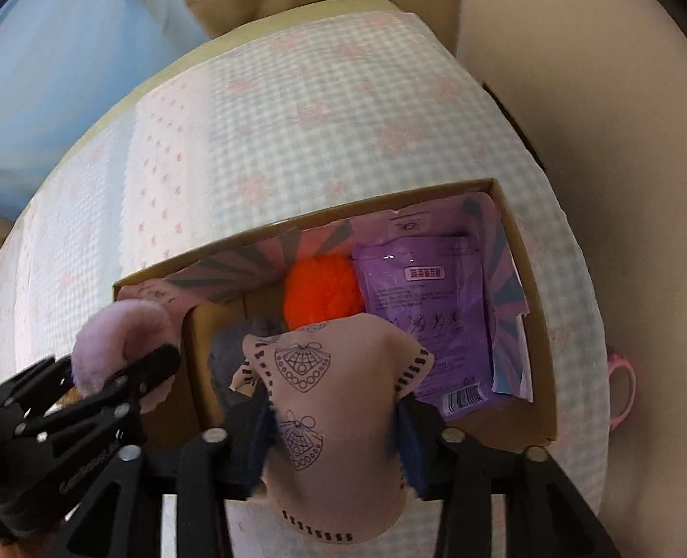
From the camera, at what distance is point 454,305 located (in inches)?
8.06

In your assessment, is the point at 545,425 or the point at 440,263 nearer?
the point at 545,425

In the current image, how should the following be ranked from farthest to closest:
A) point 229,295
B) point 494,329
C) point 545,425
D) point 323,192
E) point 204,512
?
point 323,192, point 229,295, point 494,329, point 545,425, point 204,512

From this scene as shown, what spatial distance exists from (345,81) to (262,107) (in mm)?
110

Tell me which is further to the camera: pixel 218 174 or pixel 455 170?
pixel 218 174

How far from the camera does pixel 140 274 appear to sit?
192mm

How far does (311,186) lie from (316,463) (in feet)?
0.830

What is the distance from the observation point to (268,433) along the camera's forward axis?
3.38 inches

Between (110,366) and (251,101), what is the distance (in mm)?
359

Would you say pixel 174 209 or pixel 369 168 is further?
pixel 174 209

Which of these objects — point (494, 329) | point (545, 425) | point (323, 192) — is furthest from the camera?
point (323, 192)

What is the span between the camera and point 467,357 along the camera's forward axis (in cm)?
20.0

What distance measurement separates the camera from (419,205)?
177 mm

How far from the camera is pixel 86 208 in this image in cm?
37.0

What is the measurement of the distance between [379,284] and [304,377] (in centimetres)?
11.8

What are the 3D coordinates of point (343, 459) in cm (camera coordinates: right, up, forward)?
(0.0, -5.8, 8.2)

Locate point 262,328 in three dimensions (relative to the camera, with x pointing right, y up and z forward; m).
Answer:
(-0.060, -0.036, 0.211)

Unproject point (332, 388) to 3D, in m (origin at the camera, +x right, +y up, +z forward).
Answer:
(-0.004, -0.035, 0.089)

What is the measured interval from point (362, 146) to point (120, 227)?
13.73 inches

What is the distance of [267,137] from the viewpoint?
0.310m

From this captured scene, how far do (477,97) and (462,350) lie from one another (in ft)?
0.955

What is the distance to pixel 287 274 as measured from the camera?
0.228 meters

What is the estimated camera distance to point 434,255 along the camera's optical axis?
203mm
